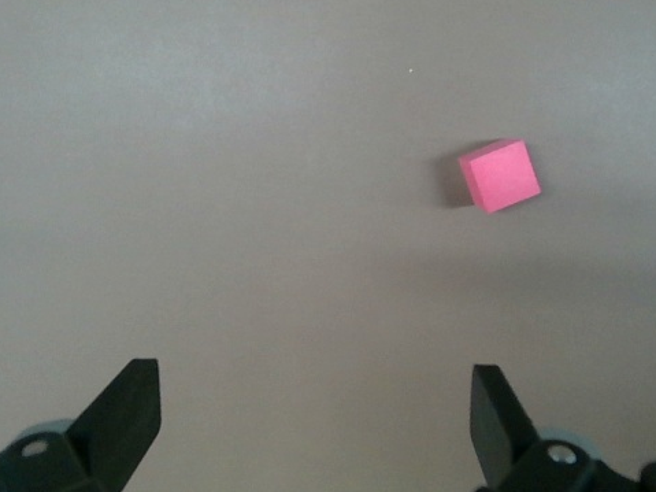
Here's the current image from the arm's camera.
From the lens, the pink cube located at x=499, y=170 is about 548 millimeters away.
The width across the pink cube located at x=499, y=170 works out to 67 millimeters.
